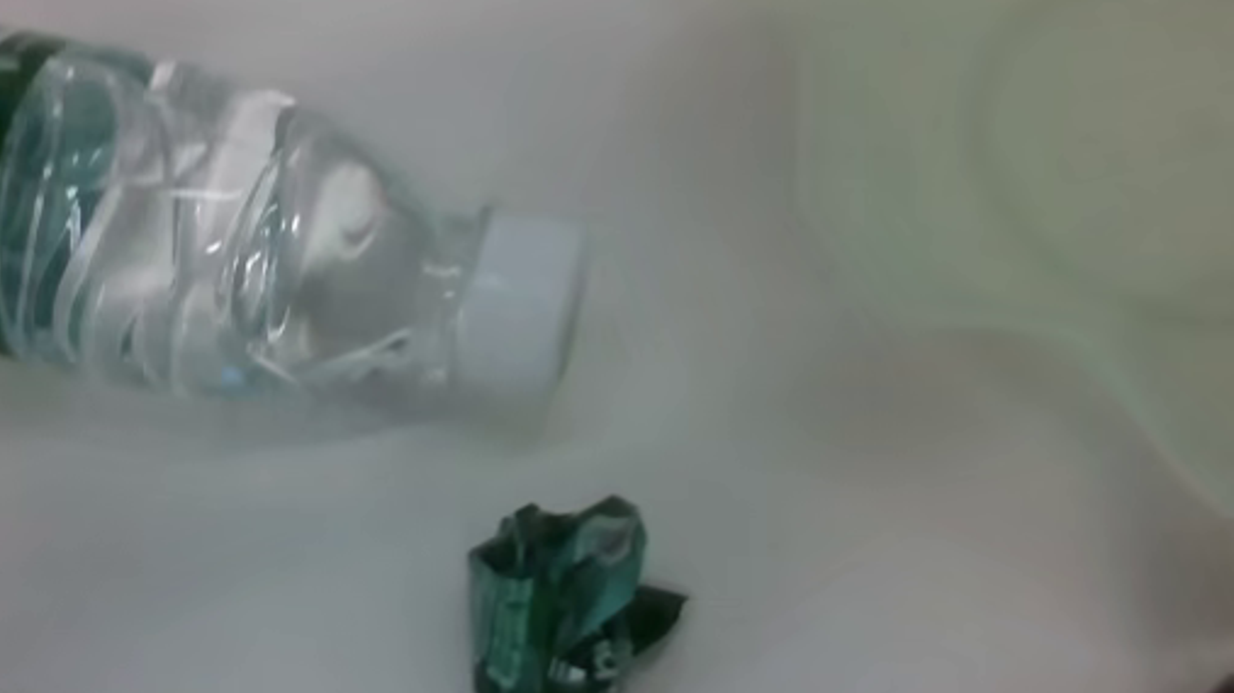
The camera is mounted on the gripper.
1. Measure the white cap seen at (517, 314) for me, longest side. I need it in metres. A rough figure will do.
0.03 metres
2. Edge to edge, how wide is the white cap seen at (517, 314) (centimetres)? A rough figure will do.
2 centimetres
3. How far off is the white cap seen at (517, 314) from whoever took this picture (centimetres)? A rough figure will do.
26 centimetres
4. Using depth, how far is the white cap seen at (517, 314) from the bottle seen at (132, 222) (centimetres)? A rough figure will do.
7 centimetres
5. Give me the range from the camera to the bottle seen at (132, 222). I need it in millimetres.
251 millimetres
